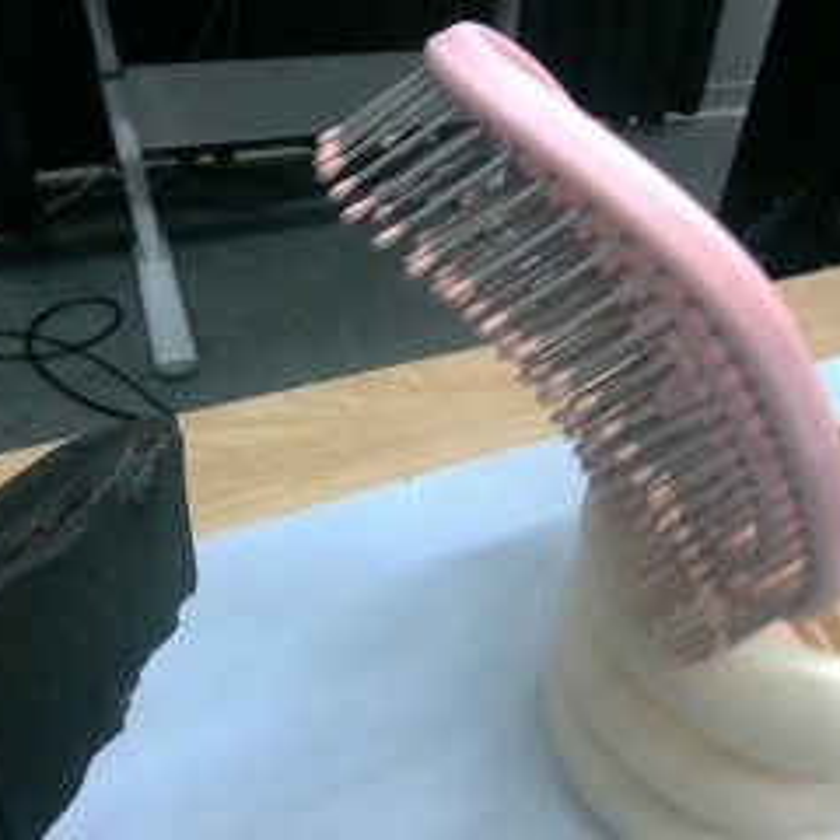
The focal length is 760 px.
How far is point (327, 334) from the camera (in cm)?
146.0
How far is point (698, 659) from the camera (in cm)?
14.6
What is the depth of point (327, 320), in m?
1.49
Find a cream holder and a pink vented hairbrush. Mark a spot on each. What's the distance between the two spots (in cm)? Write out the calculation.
Cream holder: at (757, 743), depth ≈ 15.4 cm
Pink vented hairbrush: at (568, 250), depth ≈ 8.9 cm
Gap in the image plane ≈ 9.7 cm
Depth gap = 15.4 - 8.9 = 6.5 cm
Straight-line distance = √(gap in the image plane² + depth gap²) = √(9.7² + 6.5²) = 11.7 cm
